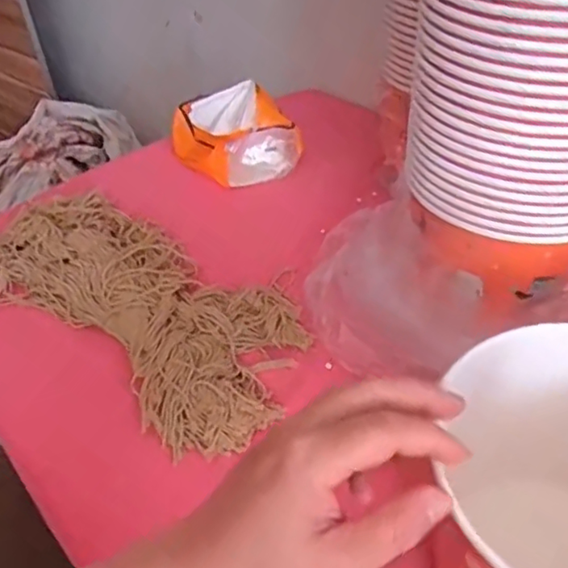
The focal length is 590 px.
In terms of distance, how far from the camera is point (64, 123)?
1194 mm

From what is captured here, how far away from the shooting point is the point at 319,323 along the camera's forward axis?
0.504 metres

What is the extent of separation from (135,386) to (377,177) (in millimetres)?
370

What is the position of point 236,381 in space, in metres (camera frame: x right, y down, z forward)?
(-0.037, 0.077, 0.472)

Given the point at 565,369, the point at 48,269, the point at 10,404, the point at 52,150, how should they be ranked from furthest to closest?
1. the point at 52,150
2. the point at 10,404
3. the point at 48,269
4. the point at 565,369

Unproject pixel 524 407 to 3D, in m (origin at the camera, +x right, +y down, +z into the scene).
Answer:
(0.145, 0.075, 0.357)

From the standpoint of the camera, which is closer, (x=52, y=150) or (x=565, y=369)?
(x=565, y=369)

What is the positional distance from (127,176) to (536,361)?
602mm

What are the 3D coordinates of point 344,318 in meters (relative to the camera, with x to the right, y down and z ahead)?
(0.050, 0.029, 0.499)

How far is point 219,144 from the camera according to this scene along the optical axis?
27.36 inches

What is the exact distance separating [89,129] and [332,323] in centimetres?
93.9

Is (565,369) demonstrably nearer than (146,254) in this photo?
Yes

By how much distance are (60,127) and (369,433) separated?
112.4 cm

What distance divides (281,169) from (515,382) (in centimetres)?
44.6

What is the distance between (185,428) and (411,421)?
0.751 feet

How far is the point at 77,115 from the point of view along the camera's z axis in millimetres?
1217

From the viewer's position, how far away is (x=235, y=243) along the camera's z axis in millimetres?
877

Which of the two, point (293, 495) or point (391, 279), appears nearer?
point (293, 495)

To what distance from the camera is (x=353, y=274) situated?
19.99 inches

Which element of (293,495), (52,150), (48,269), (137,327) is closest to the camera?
(293,495)

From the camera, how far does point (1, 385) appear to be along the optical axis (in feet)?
2.108

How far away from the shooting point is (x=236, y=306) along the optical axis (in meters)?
0.503

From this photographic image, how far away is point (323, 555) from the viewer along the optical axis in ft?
0.777
